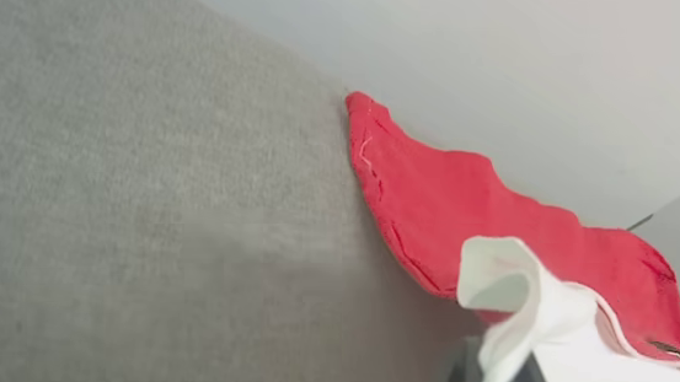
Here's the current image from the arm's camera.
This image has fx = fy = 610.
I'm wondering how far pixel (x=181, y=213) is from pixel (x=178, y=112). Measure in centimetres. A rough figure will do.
6
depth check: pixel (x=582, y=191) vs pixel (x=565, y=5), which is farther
pixel (x=582, y=191)
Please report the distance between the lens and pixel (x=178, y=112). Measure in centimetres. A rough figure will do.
35
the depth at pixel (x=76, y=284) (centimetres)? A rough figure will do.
27
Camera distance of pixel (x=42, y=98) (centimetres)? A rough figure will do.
32
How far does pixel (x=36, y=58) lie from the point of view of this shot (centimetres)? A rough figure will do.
33
